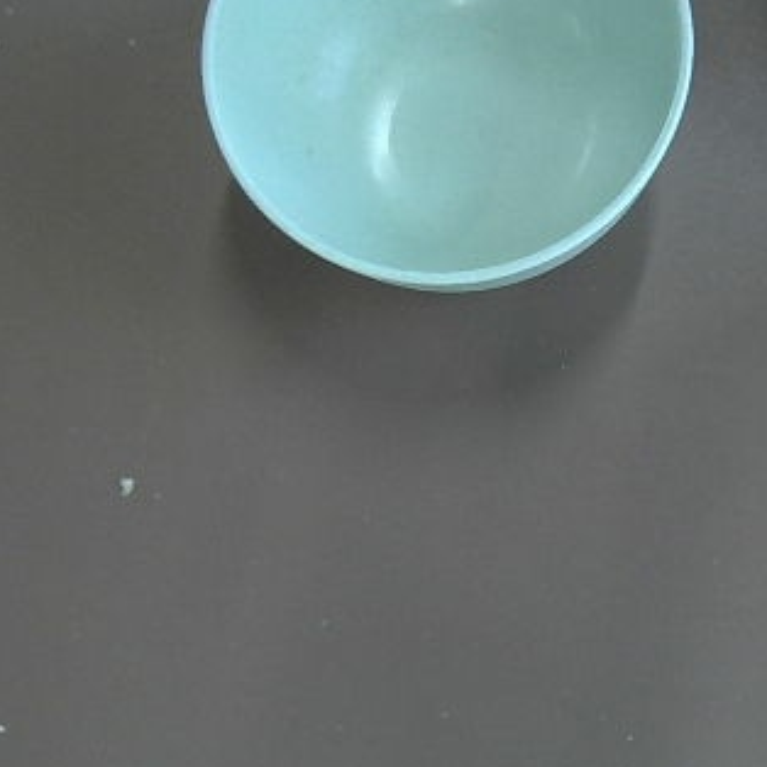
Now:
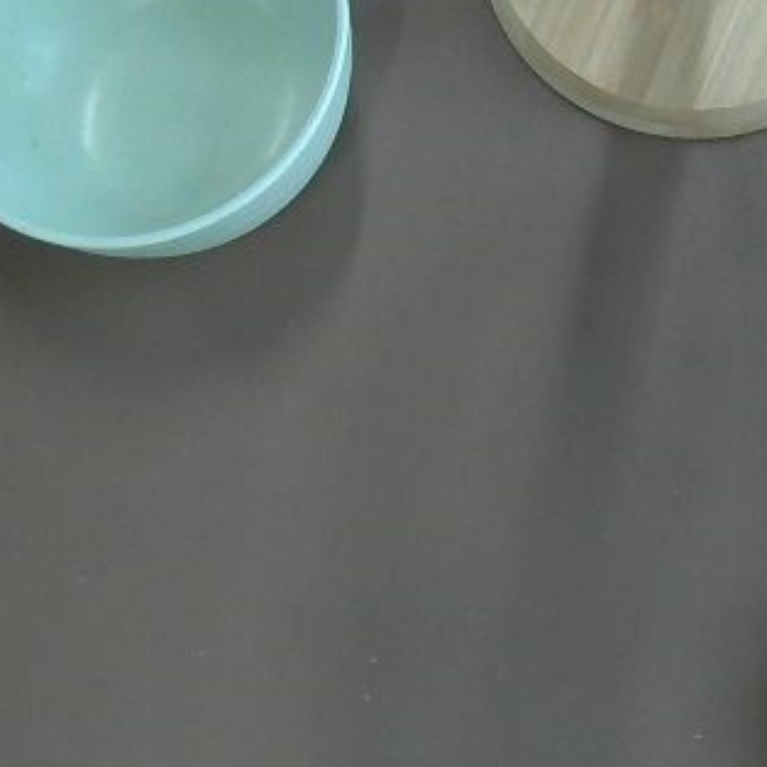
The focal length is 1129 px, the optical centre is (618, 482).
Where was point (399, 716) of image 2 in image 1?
out of view
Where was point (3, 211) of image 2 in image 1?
[302, 230]
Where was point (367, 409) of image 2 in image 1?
[639, 466]
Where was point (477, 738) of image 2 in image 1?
out of view
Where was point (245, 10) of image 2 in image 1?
[544, 28]
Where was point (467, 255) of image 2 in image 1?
[756, 310]
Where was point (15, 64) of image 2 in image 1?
[303, 66]
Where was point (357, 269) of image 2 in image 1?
[637, 315]
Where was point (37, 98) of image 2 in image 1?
[319, 104]
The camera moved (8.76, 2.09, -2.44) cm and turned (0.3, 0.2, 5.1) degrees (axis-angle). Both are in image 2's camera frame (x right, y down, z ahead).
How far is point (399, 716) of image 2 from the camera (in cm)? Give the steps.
Match in image 1: out of view, so can't triangulate
Estimated depth ≈ 35.9 cm
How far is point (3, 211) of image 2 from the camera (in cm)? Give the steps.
Match in image 1: (302, 230)
Lens distortion: small
Corrected for the turn = (302, 230) rotated by (-0.3, -0.2, -5.1) degrees = (277, 265)
Disparity in x = 277 - 3 = 274 px
Pixels from centre = 277 - 618 = -341 px
Depth = (focal length * move right - pixels from centre * move ahead) / disparity = (1129 * 8.76 - (-341) * (-2.44)) / 274 = (9890.04 - 832.04) / 274 = 9058 / 274 = 33.1 cm
